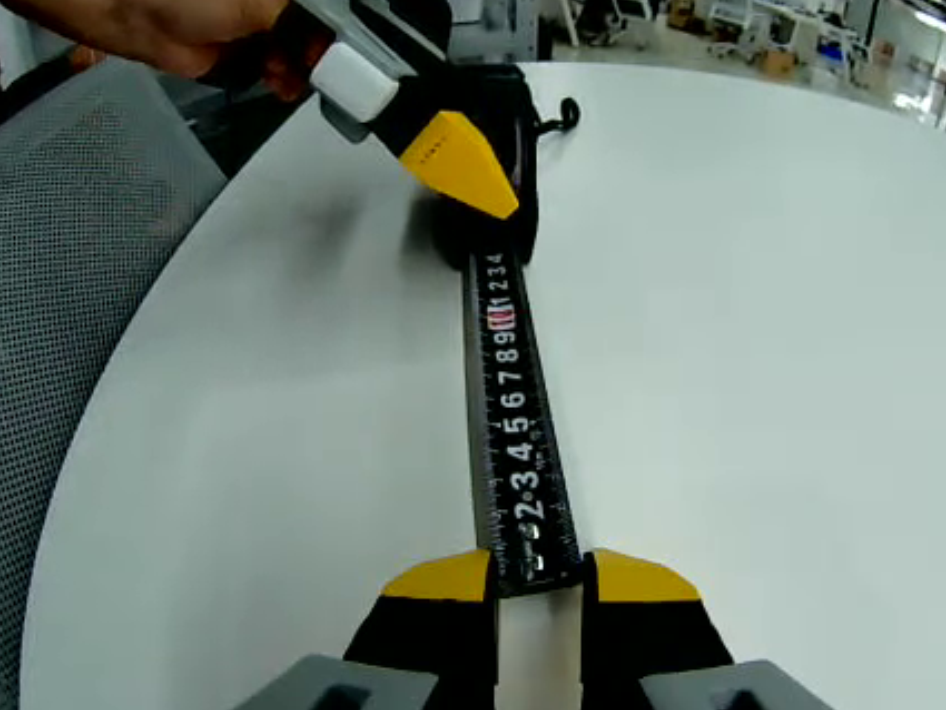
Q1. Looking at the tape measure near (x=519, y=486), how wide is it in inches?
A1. 1.0in.

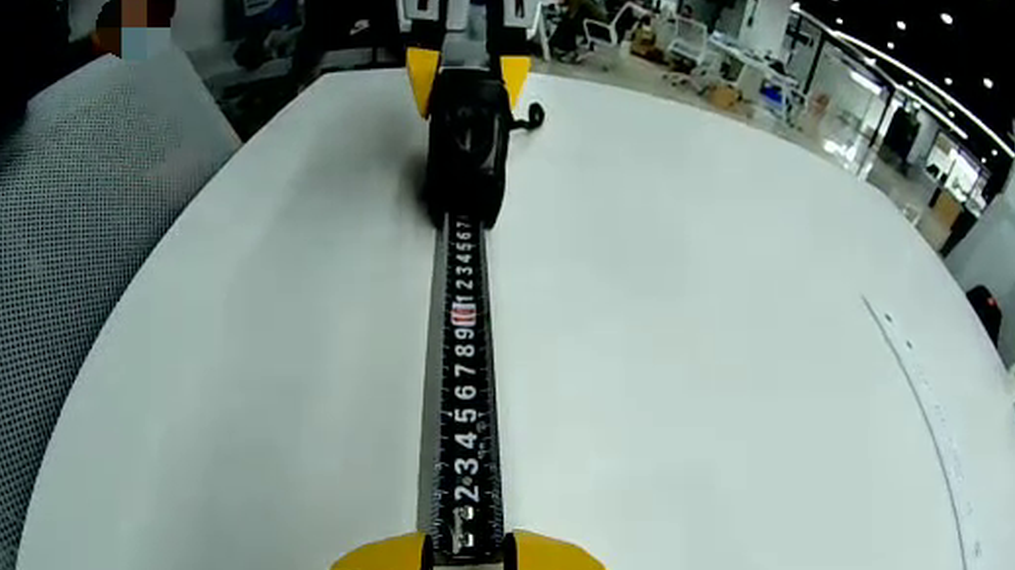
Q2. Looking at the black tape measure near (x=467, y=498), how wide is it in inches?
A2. 0.8in.

